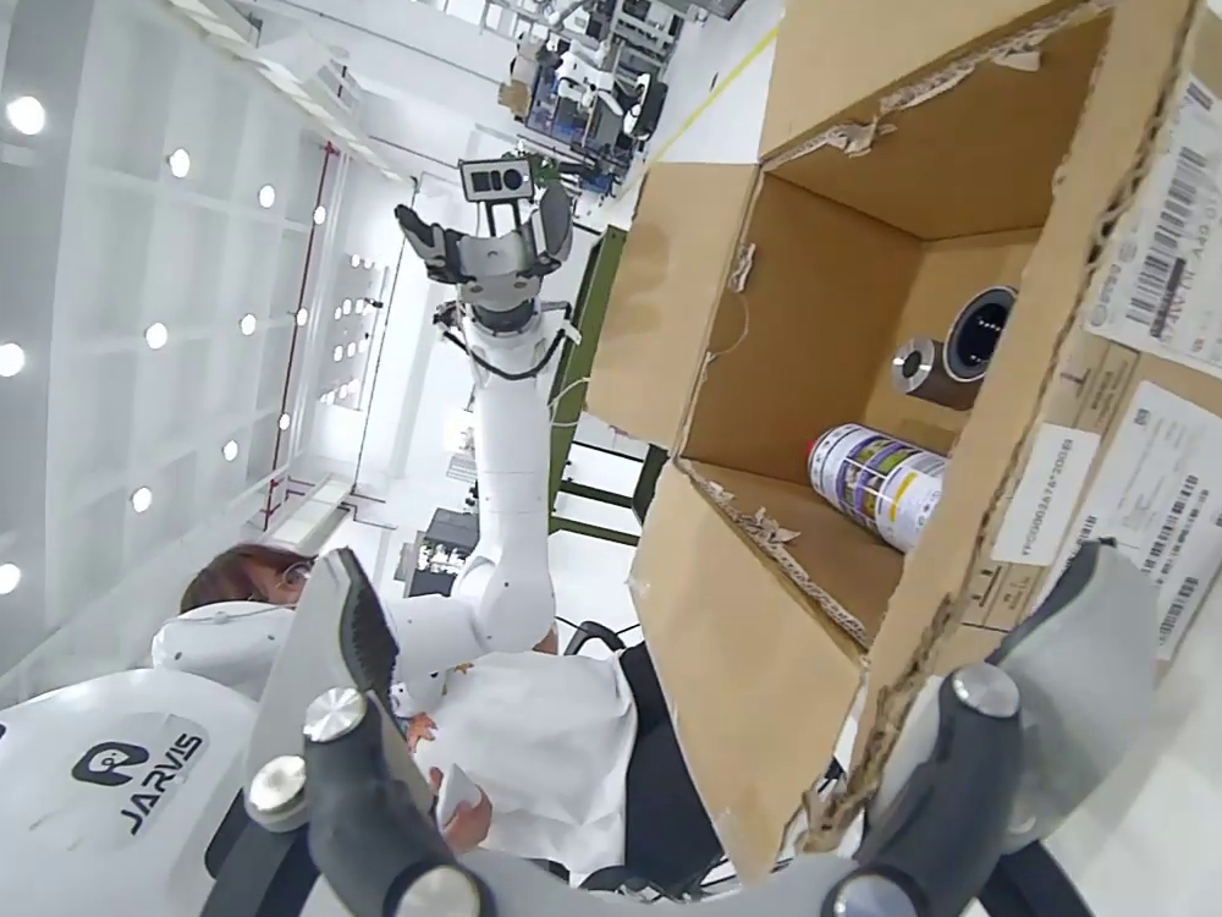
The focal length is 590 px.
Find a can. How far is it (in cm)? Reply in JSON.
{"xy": [881, 482], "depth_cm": 36.1}
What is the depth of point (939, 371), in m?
0.368
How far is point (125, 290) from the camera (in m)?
4.179
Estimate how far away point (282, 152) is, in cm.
549.6
